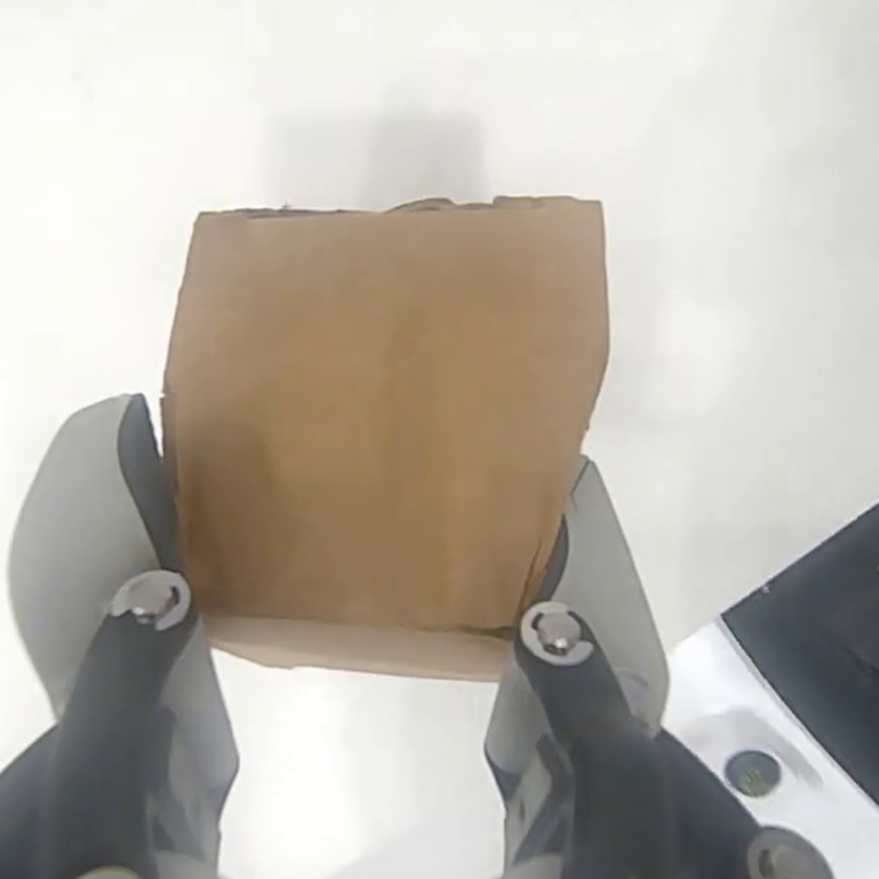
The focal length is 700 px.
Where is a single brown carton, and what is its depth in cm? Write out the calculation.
Position in the image: (398, 330)
Edge pixels: (385, 211), (385, 672)
Span in the image = 672 − 211 = 461 px
Actual span ≈ 8.1 cm
Distance from the camera = focal length × actual span / span in the image = 700 × 8.1 / 461 = 12.3 cm
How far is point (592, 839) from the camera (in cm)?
6.7
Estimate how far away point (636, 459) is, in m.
0.24
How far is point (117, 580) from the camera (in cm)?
10.0
